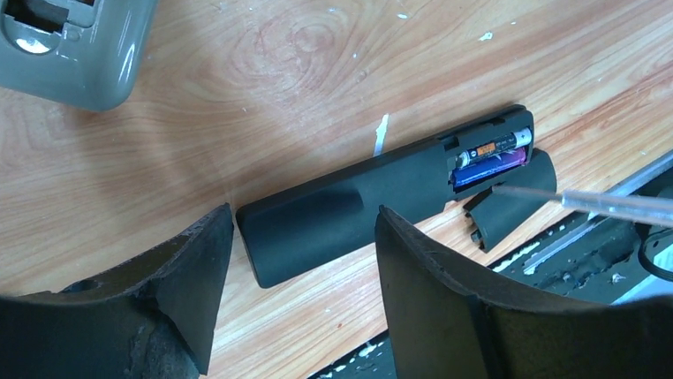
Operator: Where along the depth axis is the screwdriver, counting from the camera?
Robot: 13.3 centimetres
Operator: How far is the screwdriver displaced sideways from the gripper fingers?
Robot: 10.1 centimetres to the right
